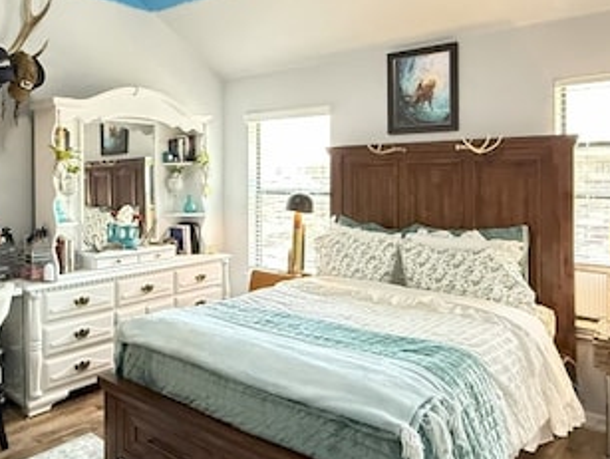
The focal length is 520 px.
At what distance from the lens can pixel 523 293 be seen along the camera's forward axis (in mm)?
3228

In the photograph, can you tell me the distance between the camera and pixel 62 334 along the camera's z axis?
10.8 ft

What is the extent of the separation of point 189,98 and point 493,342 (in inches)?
130

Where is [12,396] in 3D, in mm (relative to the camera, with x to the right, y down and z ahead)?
(-1942, 1095, 3324)

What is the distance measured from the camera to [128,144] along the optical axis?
3.94 metres

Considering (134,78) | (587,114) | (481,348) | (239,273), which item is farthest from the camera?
(239,273)

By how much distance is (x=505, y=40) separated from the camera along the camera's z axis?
3592mm

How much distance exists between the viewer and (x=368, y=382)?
6.55 feet

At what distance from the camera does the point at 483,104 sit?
12.2 feet

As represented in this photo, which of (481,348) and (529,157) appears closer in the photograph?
(481,348)

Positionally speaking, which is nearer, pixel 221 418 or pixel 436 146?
pixel 221 418

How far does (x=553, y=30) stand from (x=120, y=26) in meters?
3.12

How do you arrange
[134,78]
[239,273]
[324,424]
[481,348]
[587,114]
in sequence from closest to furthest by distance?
1. [324,424]
2. [481,348]
3. [587,114]
4. [134,78]
5. [239,273]

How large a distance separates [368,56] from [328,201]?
1.22 m

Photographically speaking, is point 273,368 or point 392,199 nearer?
point 273,368

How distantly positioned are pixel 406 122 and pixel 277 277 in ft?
5.20

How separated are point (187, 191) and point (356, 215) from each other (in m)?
1.49

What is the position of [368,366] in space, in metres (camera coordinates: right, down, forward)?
(0.22, 0.51, 2.14)

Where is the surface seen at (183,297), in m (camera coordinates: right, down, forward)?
(-1.00, 0.52, 4.17)

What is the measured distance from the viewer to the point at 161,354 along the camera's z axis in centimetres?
250

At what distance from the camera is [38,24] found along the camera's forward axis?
11.2 ft

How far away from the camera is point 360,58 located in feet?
13.7

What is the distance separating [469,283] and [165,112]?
2.54 metres
